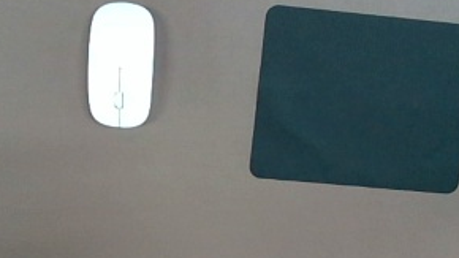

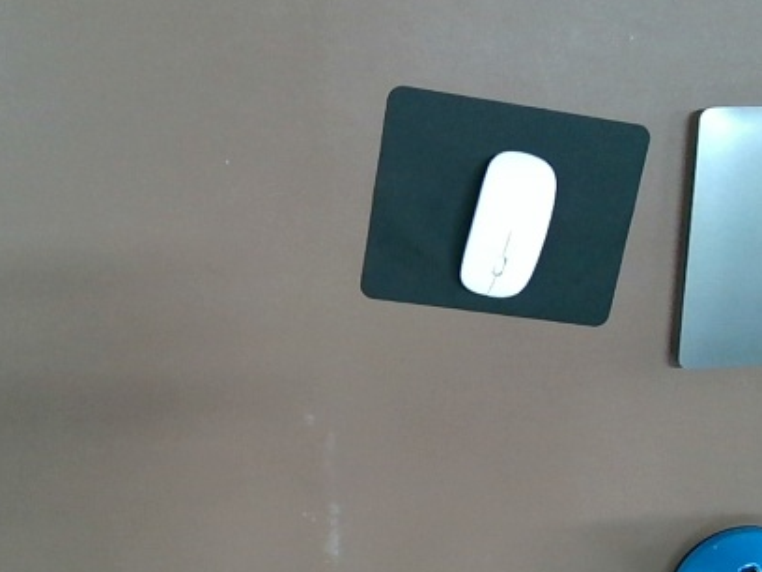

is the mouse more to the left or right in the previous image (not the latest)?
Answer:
left
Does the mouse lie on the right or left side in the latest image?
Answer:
right
